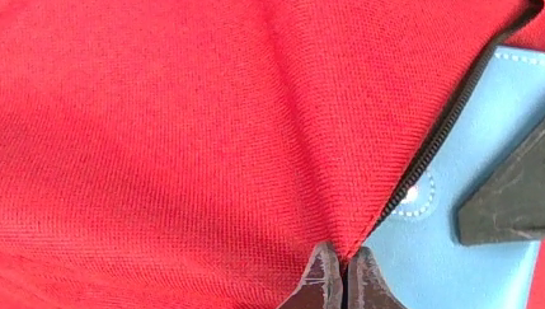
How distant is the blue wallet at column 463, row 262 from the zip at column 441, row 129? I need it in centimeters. approx 4.7 cm
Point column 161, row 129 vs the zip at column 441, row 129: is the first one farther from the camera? Yes.
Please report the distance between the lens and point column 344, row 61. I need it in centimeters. Estimated at 16.4 cm.
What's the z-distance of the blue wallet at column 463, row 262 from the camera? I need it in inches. Close to 6.8 in.
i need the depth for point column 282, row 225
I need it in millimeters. Roughly 162 mm.
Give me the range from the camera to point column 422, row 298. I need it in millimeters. Roughly 174 mm from the viewpoint.
